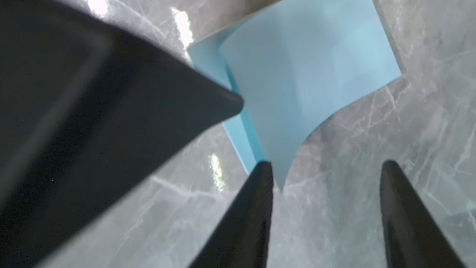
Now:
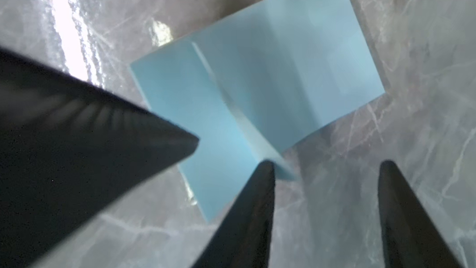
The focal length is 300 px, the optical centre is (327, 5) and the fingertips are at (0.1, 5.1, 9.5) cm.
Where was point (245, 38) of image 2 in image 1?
[275, 29]
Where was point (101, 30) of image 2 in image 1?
[156, 22]
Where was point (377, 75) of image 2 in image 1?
[394, 61]
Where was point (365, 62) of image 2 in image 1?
[380, 50]
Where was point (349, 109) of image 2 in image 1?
[369, 91]
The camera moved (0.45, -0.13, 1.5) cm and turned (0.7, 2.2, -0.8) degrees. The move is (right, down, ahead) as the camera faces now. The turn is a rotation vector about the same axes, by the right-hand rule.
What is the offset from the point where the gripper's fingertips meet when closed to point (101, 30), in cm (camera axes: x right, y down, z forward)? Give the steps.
In image 1: (156, 22)
Lens distortion: small
With the camera's turn undone = (156, 22) rotated by (-0.7, -2.2, 0.8) degrees = (140, 24)
Disparity in x = 140 - 101 = 39 px
Pixels from centre = 140 - 327 = -187 px
Depth = (focal length · move right - pixels from centre · move ahead) / disparity = (300 · 0.45 - (-187) · 1.5) / 39 = (135 - (-280.5)) / 39 = 415.5 / 39 = 10.7 cm
Right of the camera = (x - centre x) · depth / focal length = (101 - 327) · 10.7 / 300 = -8.1 cm
Down from the camera = (y - centre y) · depth / focal length = (30 - 5) · 10.7 / 300 = 0.9 cm
Offset = (right, down, depth) - fingertips = (-8.1, 0.9, 10.7) - (0.1, 5.1, 9.5) = (-8.2, -4.2, 1.2) cm
Between the fingers? no
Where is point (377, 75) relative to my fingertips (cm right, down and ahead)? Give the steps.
In image 1: (394, 61)
Lens distortion: small
With the camera's turn undone = (394, 61) rotated by (-0.7, -2.2, 0.8) degrees = (381, 65)
Disparity in y = 65 - 75 = -10 px
Pixels from centre = 65 - 5 = 60 px
Depth = (focal length · move down - pixels from centre · move ahead) / disparity = (300 · (-0.13) - 60 · 1.5) / (-10) = (-39 - 90) / (-10) = -129 / (-10) = 12.9 cm
Right of the camera ≈ 2.1 cm
Down from the camera ≈ 2.8 cm
Offset = (right, down, depth) - fingertips = (2.1, 2.8, 12.9) - (0.1, 5.1, 9.5) = (2.0, -2.3, 3.4) cm
Between the fingers? no
